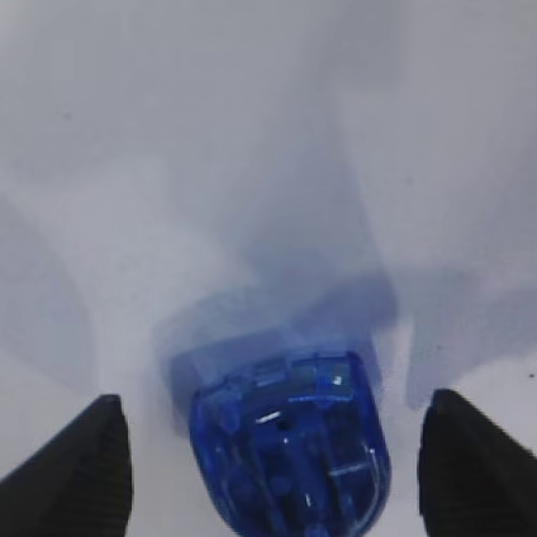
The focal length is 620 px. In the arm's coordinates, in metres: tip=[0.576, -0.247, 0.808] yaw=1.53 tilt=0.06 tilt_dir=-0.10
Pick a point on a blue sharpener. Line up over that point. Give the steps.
Blue sharpener: pixel (289, 448)
Where the gripper would land: (272, 410)
Gap right in the image ≈ 0.003 m
Gap up in the image ≈ -0.007 m
Image right, in the arm's axes = (cos(yaw), sin(yaw)) = (cos(1.53), sin(1.53)) = (0.041, 0.999)
Image up, in the arm's axes = (-sin(yaw), cos(yaw)) = (-0.999, 0.041)
Move = gap right * image right + gap up * image up = 0.003 * (0.041, 0.999) + (-0.007) * (-0.999, 0.041) = (0.007, 0.003) m
Goal = tip + move = (0.576, -0.247) + (0.007, 0.003) = (0.583, -0.244) m
Length of the move = sqrt(0.007^2 + 0.003^2) = 0.008 m
Already lined up (within 0.02 m)? 0.008 < 0.02, so yes
